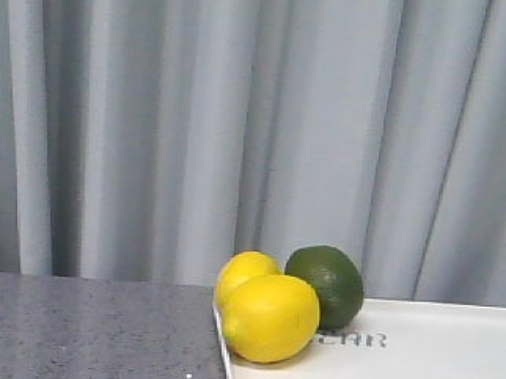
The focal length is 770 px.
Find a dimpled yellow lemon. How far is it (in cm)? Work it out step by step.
Location: (274, 312)
Edge pixels: (222, 318), (318, 318)
Size in the image = 318 − 222 = 96 px
Actual size ≈ 7.1 cm
Depth = focal length × actual size / size in the image = 770 × 7.1 / 96 = 56.9 cm
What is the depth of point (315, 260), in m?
0.633
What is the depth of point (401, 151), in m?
0.730
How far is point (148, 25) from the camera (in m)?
0.691
